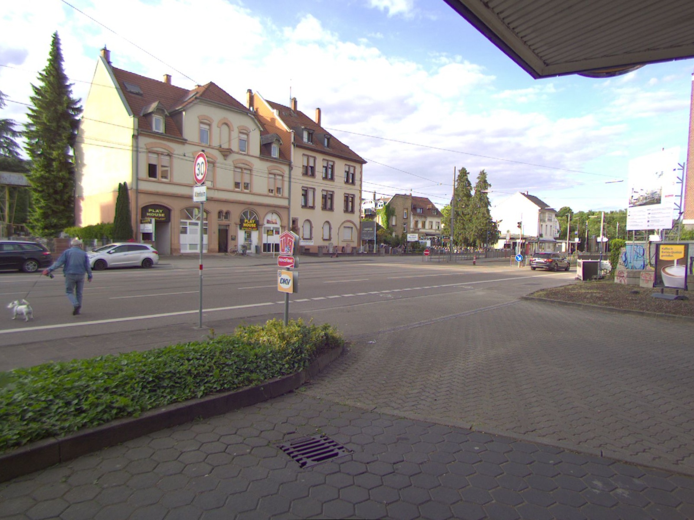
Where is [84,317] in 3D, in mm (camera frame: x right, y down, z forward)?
(-5735, 1219, 9258)

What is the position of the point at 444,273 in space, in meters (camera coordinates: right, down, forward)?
(5.42, 0.73, 23.89)

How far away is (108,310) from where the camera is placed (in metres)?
10.1

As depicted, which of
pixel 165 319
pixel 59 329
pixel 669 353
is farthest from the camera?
pixel 165 319

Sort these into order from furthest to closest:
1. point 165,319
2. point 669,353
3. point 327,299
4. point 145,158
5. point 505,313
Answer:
1. point 145,158
2. point 327,299
3. point 505,313
4. point 165,319
5. point 669,353

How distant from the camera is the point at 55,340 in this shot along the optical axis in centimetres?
683

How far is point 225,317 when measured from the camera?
926 cm

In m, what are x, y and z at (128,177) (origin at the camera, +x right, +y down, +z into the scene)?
(-16.58, -5.99, 32.27)

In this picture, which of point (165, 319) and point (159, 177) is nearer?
point (165, 319)

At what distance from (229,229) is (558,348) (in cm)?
3568

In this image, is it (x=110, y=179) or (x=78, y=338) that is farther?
(x=110, y=179)

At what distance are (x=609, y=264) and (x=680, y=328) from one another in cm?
1637

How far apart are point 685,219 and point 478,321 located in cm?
3349

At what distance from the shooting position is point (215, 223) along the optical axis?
38132 mm

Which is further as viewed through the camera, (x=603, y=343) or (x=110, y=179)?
(x=110, y=179)

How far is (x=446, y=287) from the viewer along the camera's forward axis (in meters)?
17.7

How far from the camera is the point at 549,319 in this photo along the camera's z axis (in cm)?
952

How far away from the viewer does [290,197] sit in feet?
147

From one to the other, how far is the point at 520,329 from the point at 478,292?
7.40 metres

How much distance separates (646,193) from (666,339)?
43.8 ft

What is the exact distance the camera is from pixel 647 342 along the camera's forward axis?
7066 mm

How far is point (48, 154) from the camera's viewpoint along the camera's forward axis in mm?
38751

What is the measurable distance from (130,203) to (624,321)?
32760 mm
